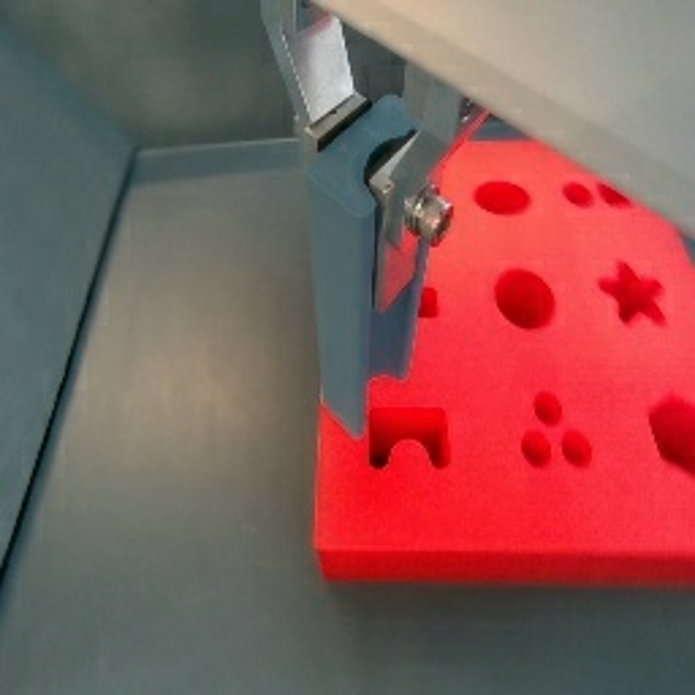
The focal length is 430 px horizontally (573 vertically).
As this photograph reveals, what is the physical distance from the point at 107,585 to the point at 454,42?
0.271 m

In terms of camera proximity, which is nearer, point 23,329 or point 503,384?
point 503,384

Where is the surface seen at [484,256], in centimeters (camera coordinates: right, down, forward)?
(9.3, -4.4, 27.3)

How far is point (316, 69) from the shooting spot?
0.378 ft

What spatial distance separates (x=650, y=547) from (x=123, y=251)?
39.0 cm

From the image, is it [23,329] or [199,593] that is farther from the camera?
[23,329]

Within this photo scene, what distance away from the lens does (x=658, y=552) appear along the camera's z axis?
0.632 ft

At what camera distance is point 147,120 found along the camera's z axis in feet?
1.322

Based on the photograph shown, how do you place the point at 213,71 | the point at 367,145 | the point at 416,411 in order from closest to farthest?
the point at 367,145, the point at 416,411, the point at 213,71

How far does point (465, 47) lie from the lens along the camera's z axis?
0.072 metres

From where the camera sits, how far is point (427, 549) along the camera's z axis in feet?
0.649

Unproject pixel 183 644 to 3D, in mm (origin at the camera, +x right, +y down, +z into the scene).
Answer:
(-85, 122, 229)

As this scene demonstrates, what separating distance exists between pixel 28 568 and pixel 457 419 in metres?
0.258

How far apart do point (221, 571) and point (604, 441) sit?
0.707 ft

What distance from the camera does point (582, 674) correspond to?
21.5cm

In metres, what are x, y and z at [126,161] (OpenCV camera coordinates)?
(-0.206, -0.134, 0.405)

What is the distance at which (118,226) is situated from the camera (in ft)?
1.224

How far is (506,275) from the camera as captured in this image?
10.54 inches

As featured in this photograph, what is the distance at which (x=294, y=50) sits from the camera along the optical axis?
11.0cm

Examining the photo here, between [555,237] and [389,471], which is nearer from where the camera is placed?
[389,471]

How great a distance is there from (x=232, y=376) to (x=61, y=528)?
125 mm

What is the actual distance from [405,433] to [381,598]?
0.070m

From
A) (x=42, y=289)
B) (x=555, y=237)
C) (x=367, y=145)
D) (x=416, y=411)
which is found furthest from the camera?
(x=42, y=289)
